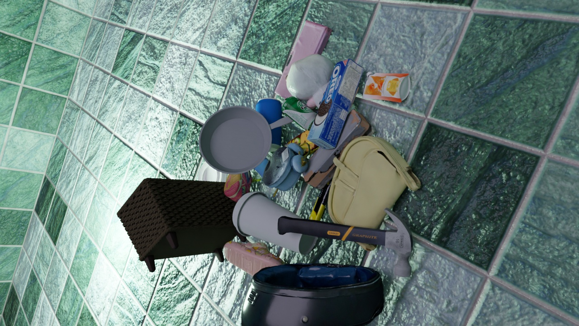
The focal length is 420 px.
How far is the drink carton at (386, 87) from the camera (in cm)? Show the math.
Opposite edges: (364, 86), (410, 88)
Real size ≈ 11.0 cm
Size in the image = √((410 - 364)² + (88 - 86)²) = 46 px
Depth = focal length · real size / size in the image = 420 · 11.0 / 46 = 100.4 cm
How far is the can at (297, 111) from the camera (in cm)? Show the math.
Opposite edges: (284, 101), (313, 122)
Real size ≈ 9.5 cm
Size in the image = √((313 - 284)² + (122 - 101)²) = 36 px
Depth = focal length · real size / size in the image = 420 · 9.5 / 36 = 110.8 cm
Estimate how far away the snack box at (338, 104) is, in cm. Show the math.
Opposite edges: (353, 61), (319, 147)
Real size ≈ 23.0 cm
Size in the image = √((353 - 319)² + (147 - 61)²) = 92 px
Depth = focal length · real size / size in the image = 420 · 23.0 / 92 = 105.0 cm
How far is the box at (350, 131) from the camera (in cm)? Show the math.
Opposite edges: (365, 117), (307, 183)
Real size ≈ 21.9 cm
Size in the image = √((365 - 307)² + (183 - 117)²) = 88 px
Depth = focal length · real size / size in the image = 420 · 21.9 / 88 = 104.5 cm
